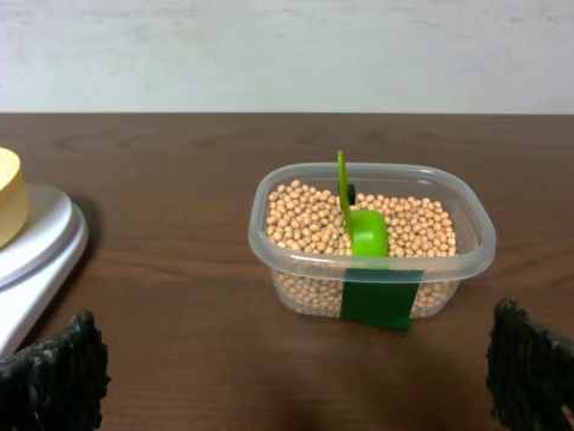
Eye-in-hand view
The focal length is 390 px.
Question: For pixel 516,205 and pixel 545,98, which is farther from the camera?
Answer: pixel 545,98

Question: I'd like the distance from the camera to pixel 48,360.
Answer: 7.9 cm

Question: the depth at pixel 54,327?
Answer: 28.0 cm

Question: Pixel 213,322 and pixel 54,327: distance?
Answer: 11.5 cm

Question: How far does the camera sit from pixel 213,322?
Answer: 27.9 cm

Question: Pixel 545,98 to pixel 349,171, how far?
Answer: 42.8 cm

